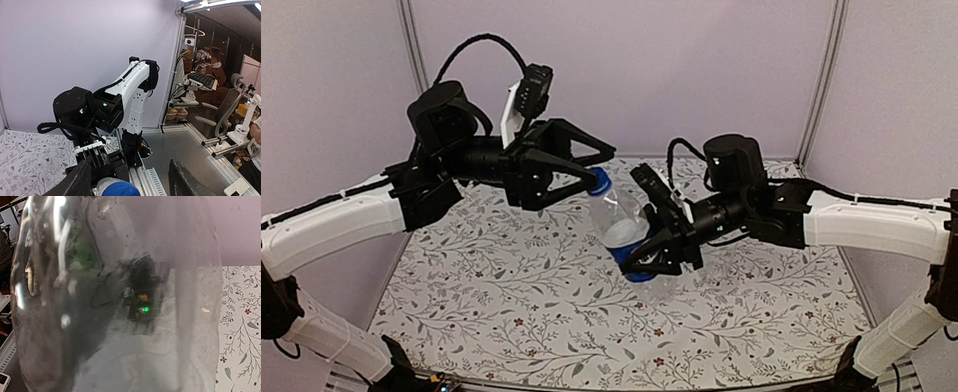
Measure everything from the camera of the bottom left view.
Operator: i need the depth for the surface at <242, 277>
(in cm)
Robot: 52.2 centimetres.
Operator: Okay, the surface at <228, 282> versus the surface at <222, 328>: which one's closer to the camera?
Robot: The surface at <222, 328>.
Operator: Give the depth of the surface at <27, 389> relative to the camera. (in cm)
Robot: 39.9 centimetres.
